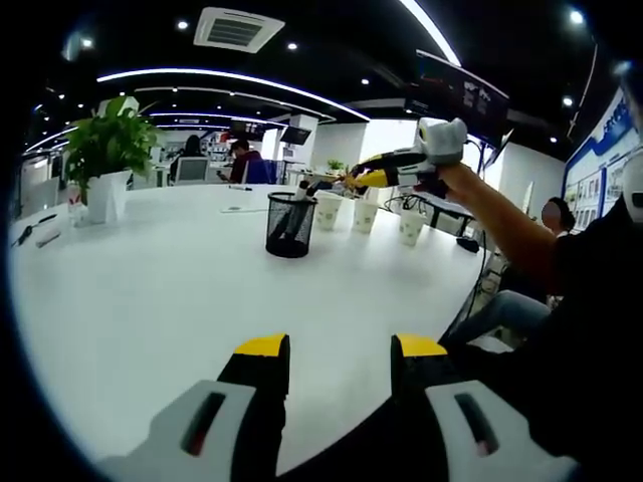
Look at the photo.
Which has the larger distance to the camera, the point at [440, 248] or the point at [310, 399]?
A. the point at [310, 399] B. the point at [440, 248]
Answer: B. the point at [440, 248]
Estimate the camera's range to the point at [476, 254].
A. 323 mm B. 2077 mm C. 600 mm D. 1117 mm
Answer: C. 600 mm
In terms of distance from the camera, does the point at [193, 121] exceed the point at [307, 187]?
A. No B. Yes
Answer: B. Yes
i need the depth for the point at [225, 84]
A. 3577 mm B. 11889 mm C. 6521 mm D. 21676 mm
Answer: A. 3577 mm
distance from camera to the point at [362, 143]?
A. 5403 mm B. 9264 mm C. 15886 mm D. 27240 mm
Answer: A. 5403 mm
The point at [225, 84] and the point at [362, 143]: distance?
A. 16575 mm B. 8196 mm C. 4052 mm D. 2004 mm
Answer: C. 4052 mm
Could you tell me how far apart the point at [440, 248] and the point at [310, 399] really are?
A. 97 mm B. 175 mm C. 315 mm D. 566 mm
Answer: D. 566 mm
